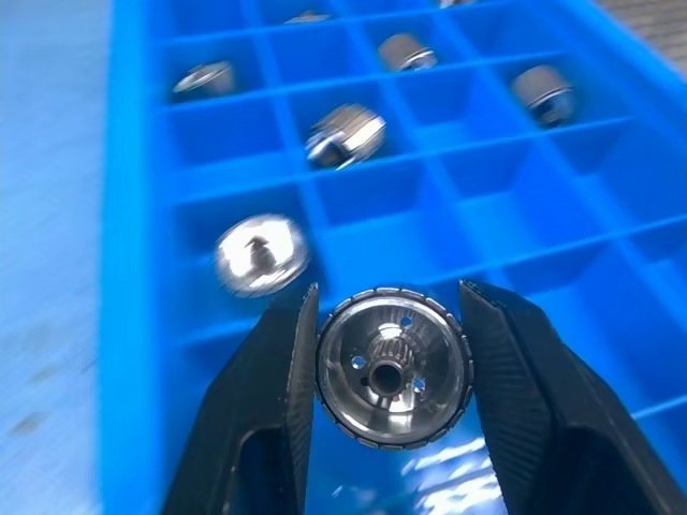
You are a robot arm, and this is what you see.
Operator: Guess how far pixel (354, 361) is from the lens.
A) 0.100 m
B) 0.166 m
C) 0.276 m
Robot: A
Operator: Which one is less deep in the scene, pixel (493, 311) or pixel (560, 56)?
A) pixel (560, 56)
B) pixel (493, 311)
Robot: B
Operator: Depth of pixel (377, 306) from the viewer?
A) 0.062 m
B) 0.099 m
Robot: B
Operator: Pixel (399, 142): less than 0.38 m from camera?
A) No
B) Yes
Robot: B
Operator: From where this photo was taken, how far away is pixel (609, 28)?
A) 0.202 m
B) 0.144 m
C) 0.103 m
Robot: A
Operator: Find the depth of pixel (421, 52).
A) 0.225 m
B) 0.136 m
Robot: A
